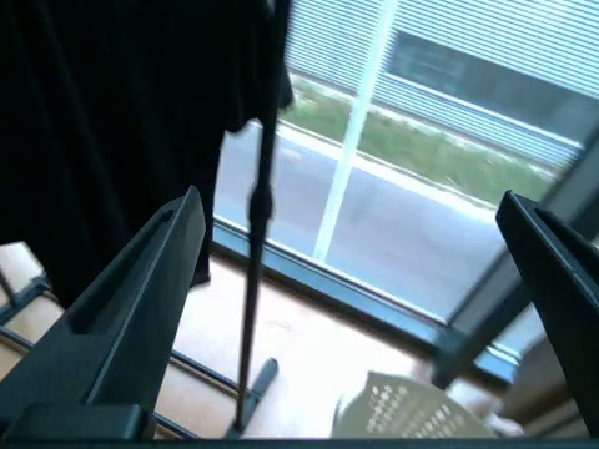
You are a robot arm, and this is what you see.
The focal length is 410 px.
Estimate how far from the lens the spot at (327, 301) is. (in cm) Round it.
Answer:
Approx. 132 cm.
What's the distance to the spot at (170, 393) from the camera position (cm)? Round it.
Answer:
Approx. 108 cm.
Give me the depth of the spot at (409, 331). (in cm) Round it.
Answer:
Approx. 127 cm.
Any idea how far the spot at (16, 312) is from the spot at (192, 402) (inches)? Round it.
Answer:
Approx. 22 in.
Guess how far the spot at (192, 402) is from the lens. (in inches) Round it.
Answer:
Approx. 42 in.
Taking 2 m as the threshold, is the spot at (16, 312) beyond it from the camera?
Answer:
No.
